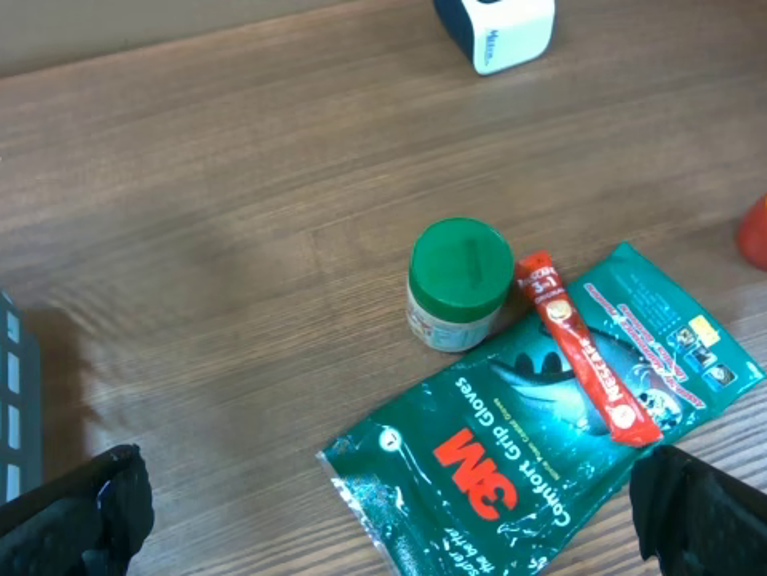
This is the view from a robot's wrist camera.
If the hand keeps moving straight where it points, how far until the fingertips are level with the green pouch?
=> 0.180 m
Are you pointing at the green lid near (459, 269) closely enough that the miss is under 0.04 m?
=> nope
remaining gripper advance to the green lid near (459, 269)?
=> 0.226 m
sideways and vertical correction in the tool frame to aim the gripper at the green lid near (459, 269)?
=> right by 0.038 m / down by 0.060 m
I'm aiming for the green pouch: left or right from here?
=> right
